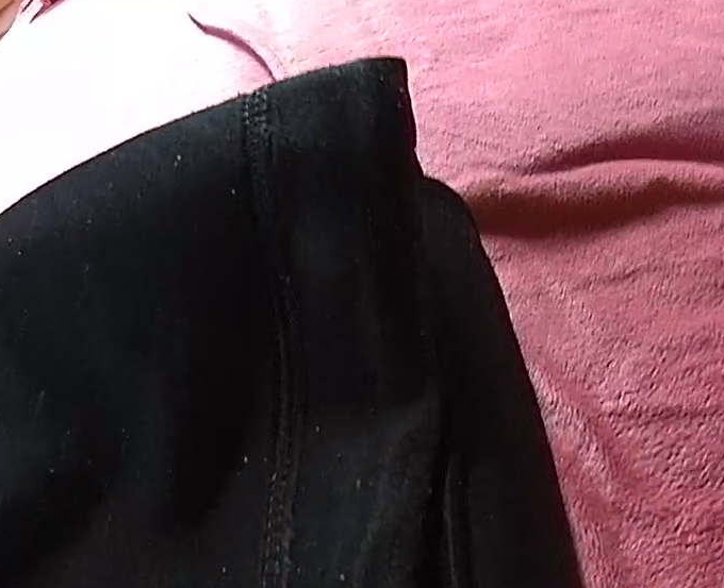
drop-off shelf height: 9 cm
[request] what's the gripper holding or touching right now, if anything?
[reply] can't tell, no clear gripper contact
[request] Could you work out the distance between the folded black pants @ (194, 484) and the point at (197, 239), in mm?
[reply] Approx. 65 mm
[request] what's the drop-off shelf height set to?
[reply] 9 cm
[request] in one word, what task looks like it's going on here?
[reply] folding
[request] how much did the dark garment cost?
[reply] can't tell from a photo
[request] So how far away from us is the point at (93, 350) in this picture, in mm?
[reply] Approx. 183 mm
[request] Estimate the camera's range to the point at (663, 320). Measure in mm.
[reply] Approx. 176 mm
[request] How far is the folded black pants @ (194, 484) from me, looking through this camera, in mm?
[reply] Approx. 163 mm
